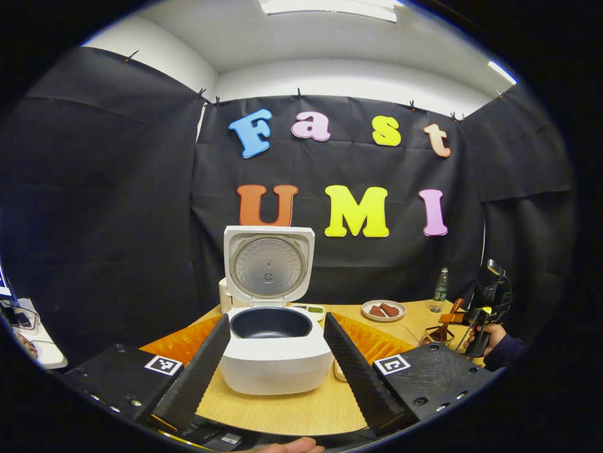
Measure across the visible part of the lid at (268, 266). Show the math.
True size ≈ 22.1 cm
Endpoints: (224, 266), (311, 266)
Size in pixels = 311 − 224 = 87 px
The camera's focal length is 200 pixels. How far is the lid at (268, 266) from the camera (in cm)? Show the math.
Depth = focal length × true size / size in pixels = 200 × 22.1 / 87 = 50.8 cm
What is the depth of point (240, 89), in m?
1.112
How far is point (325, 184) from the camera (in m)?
0.995
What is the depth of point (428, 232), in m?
0.873
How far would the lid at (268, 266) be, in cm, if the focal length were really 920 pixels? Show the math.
Depth = focal length × true size / size in pixels = 920 × 22.1 / 87 = 233.7 cm
